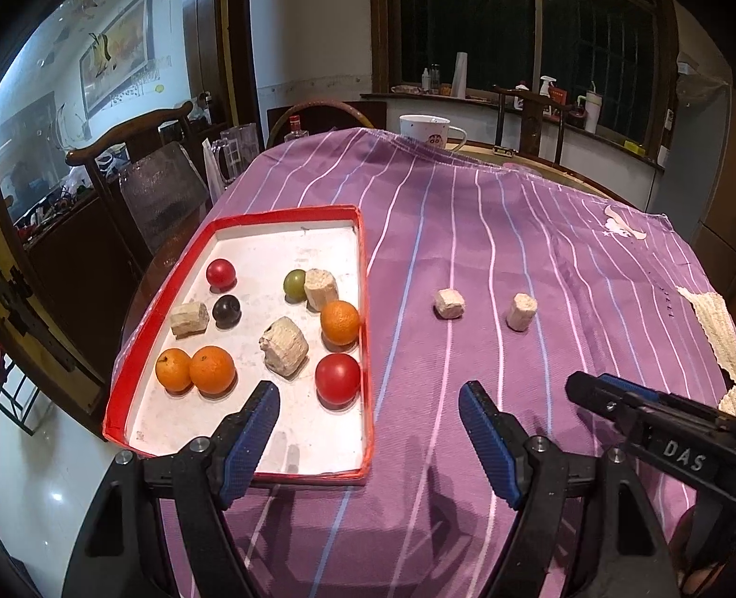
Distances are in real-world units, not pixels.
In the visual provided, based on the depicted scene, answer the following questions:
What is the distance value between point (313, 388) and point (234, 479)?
134mm

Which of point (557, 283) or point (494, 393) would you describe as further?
point (557, 283)

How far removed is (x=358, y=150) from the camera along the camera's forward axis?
0.486m

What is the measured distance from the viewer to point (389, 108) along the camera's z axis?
55.32 inches

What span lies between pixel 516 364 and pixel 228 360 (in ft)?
0.727

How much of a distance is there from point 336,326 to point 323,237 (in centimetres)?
16.5

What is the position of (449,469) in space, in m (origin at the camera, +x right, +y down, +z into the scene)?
(0.051, 0.106, 0.153)

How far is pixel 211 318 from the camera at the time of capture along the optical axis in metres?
0.250

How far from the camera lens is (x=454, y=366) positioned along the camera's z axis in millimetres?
209

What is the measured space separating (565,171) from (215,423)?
108.9 centimetres

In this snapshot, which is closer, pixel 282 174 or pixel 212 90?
pixel 282 174

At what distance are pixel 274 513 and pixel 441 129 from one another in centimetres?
60.2

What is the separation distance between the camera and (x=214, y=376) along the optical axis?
176 millimetres

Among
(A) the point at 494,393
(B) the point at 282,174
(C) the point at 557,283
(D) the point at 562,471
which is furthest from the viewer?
(B) the point at 282,174

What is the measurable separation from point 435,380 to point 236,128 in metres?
0.608

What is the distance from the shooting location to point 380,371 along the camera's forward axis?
20.8 cm

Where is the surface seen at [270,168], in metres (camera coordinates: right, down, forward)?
(-0.161, -0.215, 0.425)

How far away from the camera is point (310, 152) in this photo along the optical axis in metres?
0.458

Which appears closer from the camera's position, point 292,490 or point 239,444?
point 239,444

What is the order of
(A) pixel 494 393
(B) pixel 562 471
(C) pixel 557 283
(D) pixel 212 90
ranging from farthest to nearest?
(D) pixel 212 90 > (C) pixel 557 283 > (A) pixel 494 393 > (B) pixel 562 471

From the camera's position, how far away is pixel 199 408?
0.597 feet

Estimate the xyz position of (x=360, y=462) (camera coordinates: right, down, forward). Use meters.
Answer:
(-0.005, 0.101, 0.158)

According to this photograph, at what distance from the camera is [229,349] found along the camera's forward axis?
223 millimetres
